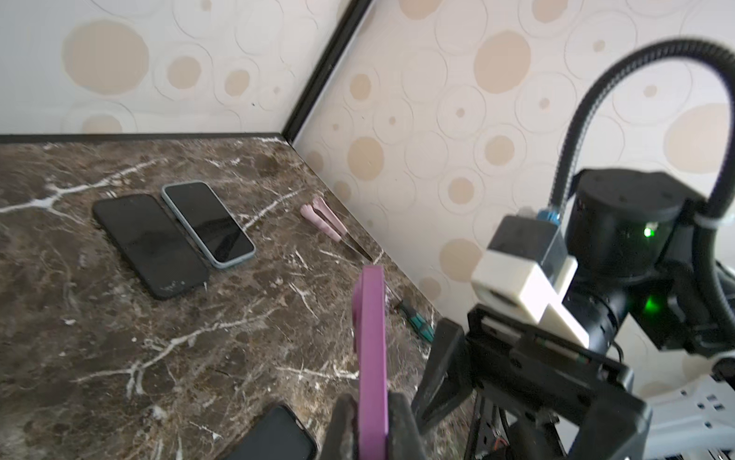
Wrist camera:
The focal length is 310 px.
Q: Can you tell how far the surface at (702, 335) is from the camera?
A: 22.1 cm
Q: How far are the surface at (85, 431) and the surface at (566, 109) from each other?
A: 78.2 cm
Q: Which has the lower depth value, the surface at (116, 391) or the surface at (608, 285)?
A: the surface at (608, 285)
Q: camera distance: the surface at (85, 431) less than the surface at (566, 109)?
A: yes
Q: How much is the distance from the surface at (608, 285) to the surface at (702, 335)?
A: 7.3 cm
